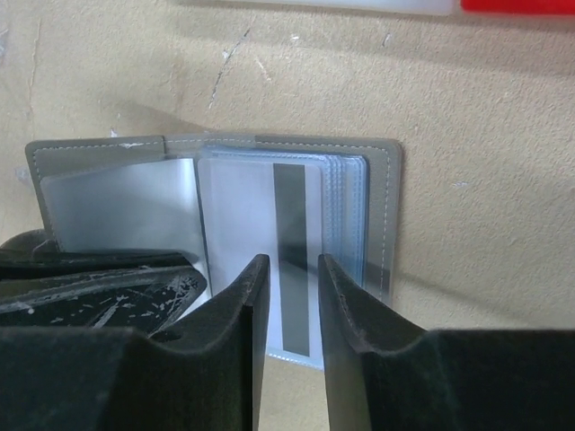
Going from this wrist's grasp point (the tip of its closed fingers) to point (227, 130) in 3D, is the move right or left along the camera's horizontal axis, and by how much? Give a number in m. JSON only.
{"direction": "left", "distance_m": 0.027}

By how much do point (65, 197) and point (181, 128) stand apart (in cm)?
5.6

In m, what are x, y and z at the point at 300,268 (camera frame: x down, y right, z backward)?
(0.022, 0.005, -0.161)

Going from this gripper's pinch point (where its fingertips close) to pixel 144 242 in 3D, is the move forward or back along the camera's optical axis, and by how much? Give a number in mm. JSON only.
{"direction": "forward", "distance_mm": 21}

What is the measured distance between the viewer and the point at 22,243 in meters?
0.184

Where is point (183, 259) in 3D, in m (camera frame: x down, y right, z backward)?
(0.019, -0.045, -0.172)

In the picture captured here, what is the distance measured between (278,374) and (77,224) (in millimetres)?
122

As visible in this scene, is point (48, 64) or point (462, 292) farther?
point (48, 64)

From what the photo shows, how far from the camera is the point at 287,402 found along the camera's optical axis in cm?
20.8

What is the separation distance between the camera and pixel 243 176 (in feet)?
0.522

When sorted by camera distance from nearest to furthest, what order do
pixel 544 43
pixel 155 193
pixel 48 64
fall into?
pixel 544 43 → pixel 155 193 → pixel 48 64

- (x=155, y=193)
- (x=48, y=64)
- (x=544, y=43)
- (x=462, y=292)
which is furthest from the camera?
(x=48, y=64)

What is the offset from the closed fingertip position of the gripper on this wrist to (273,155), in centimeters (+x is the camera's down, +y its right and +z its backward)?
(-4.1, -0.8, -0.2)

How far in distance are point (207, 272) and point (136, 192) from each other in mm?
47

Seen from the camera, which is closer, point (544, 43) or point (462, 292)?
point (544, 43)

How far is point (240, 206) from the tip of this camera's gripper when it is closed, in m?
0.034

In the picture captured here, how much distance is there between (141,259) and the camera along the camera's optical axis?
16.2cm

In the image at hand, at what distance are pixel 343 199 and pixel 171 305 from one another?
8.1cm

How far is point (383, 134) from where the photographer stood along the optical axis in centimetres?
14.0

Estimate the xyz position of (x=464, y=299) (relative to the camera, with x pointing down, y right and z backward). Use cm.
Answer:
(3.2, 6.8, -14.7)

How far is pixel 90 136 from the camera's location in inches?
7.97

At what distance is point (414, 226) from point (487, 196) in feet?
0.090

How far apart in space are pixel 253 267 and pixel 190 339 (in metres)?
0.057

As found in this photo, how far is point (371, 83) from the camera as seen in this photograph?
13.6 centimetres

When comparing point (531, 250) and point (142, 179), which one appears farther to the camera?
point (142, 179)

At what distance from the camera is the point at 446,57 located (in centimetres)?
12.3

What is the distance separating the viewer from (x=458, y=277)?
0.476 ft
